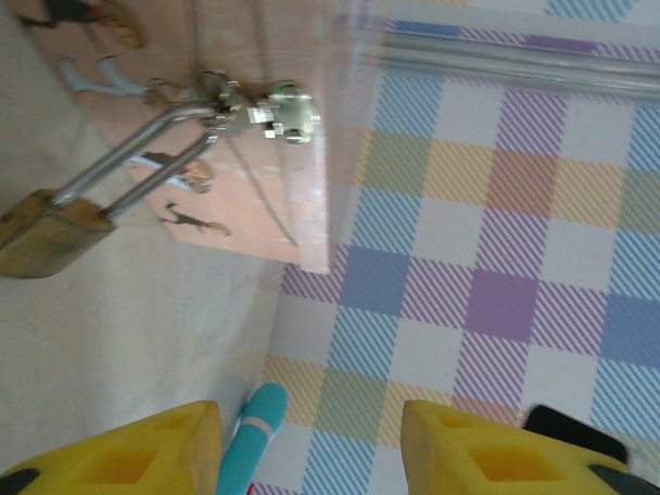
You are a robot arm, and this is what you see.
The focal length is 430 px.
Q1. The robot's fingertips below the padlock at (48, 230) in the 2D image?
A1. Yes.

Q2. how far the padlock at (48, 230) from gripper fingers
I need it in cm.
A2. 8.1 cm away.

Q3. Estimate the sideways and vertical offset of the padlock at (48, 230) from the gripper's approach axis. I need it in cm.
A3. Go 6.7 cm left and 3.2 cm up.

